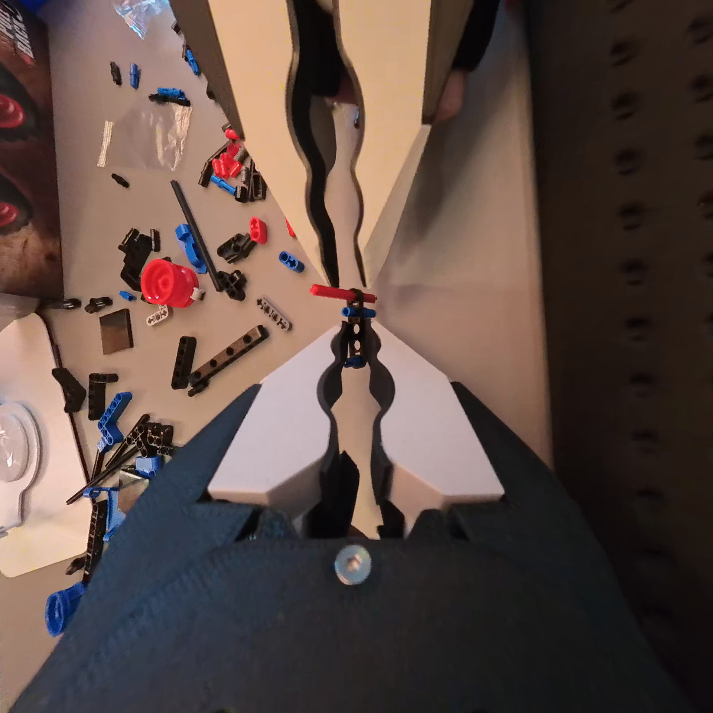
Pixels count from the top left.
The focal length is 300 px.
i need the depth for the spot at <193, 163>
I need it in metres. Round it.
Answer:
around 0.22 metres
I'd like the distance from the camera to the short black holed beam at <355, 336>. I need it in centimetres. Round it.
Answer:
around 14 centimetres
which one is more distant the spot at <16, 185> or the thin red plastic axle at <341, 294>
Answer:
the spot at <16, 185>
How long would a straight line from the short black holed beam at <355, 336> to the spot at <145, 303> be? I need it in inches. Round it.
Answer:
around 8 inches
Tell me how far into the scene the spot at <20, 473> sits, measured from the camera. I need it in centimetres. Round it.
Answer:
around 27 centimetres
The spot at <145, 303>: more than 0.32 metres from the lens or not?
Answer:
no
